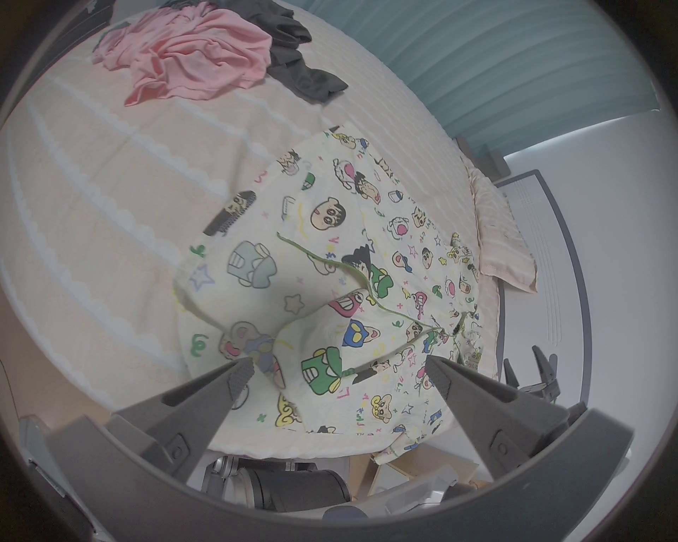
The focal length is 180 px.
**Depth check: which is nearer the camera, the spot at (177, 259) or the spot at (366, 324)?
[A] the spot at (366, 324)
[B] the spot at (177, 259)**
B

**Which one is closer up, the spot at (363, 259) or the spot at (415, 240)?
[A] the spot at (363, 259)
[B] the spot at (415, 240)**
A

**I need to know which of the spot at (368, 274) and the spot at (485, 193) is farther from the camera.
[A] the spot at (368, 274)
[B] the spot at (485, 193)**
B

